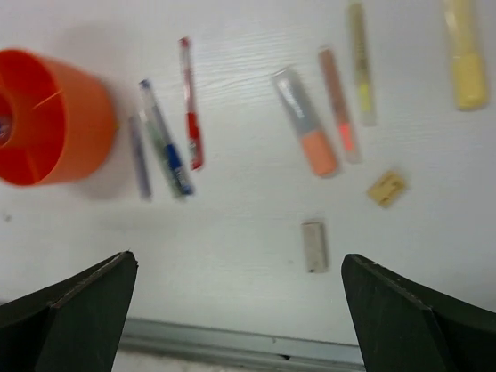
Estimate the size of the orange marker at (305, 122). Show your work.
Actual size ≈ 12.2 cm
Edge pixels: (281, 70), (329, 174)
Size in the image = √((329 − 281)² + (174 − 70)²) = 115 px
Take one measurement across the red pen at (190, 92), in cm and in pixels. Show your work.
Actual size ≈ 15.0 cm
Edge pixels: (185, 37), (198, 168)
Size in the image = √((198 − 185)² + (168 − 37)²) = 132 px
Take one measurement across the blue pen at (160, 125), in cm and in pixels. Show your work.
Actual size ≈ 14.8 cm
Edge pixels: (142, 81), (188, 194)
Size in the image = √((188 − 142)² + (194 − 81)²) = 122 px
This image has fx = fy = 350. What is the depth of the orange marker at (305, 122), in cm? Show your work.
Depth = focal length × actual size / size in the image = 350 × 12.2 / 115 = 37.1 cm
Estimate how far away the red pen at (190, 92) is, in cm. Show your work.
Depth = focal length × actual size / size in the image = 350 × 15.0 / 132 = 39.8 cm
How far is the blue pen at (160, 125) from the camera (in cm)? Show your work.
Depth = focal length × actual size / size in the image = 350 × 14.8 / 122 = 42.5 cm
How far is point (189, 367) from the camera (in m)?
0.47
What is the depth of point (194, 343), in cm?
46.5
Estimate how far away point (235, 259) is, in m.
0.42
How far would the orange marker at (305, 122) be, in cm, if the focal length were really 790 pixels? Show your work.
Depth = focal length × actual size / size in the image = 790 × 12.2 / 115 = 83.8 cm
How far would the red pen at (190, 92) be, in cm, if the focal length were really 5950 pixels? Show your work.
Depth = focal length × actual size / size in the image = 5950 × 15.0 / 132 = 676.1 cm
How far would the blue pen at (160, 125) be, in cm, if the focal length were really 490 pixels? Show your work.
Depth = focal length × actual size / size in the image = 490 × 14.8 / 122 = 59.4 cm
